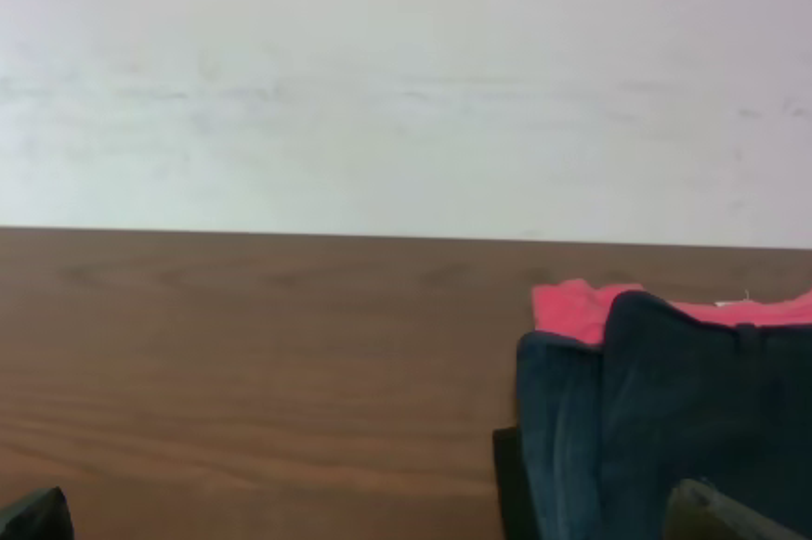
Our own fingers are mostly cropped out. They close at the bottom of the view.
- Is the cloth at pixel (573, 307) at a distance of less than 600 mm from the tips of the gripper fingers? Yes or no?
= Yes.
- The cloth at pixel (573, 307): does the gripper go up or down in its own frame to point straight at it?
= Down.
